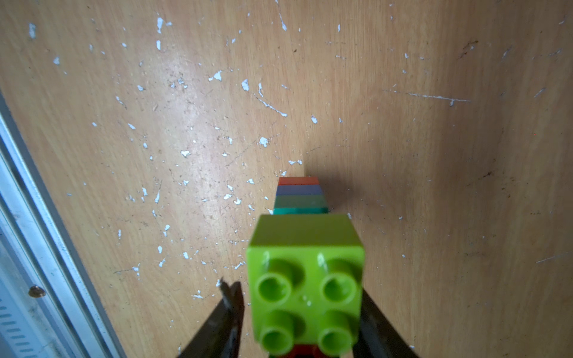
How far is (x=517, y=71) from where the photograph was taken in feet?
0.585

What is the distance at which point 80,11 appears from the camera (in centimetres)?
16.8

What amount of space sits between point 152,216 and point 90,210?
2.66 inches

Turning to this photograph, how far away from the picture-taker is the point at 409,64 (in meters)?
0.177

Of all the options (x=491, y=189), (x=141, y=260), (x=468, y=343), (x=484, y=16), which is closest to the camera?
(x=484, y=16)

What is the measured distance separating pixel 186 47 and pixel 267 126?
0.305ft

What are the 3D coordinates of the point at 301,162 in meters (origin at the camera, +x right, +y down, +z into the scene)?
(0.011, -0.015, 0.201)

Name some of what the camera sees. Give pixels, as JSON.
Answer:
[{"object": "lime brick", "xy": [305, 273]}]

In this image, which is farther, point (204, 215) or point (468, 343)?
point (468, 343)

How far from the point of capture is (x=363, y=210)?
0.704 feet

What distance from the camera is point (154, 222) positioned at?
22.1cm

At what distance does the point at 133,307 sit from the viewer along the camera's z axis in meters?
0.253

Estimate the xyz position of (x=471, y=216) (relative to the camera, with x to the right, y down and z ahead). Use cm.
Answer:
(19.6, 3.9, 21.6)

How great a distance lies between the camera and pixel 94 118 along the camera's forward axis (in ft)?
0.627

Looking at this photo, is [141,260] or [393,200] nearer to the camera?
[393,200]

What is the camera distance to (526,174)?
0.204 meters

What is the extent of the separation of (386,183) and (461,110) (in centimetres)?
9.0

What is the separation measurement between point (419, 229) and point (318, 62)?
194mm
